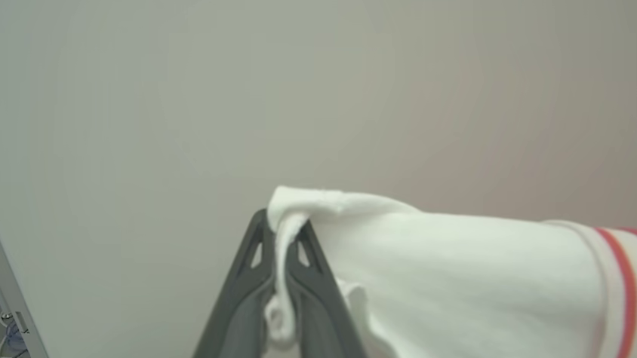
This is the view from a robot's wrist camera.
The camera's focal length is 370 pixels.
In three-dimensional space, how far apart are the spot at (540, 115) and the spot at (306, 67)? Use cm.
17.3 centimetres.
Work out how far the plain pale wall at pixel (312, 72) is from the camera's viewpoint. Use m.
0.274 metres.
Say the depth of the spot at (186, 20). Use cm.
25.8 centimetres.
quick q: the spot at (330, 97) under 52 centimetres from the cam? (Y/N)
Y.
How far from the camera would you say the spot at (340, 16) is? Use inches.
10.2 inches.
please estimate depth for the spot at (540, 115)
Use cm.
28.9 centimetres.
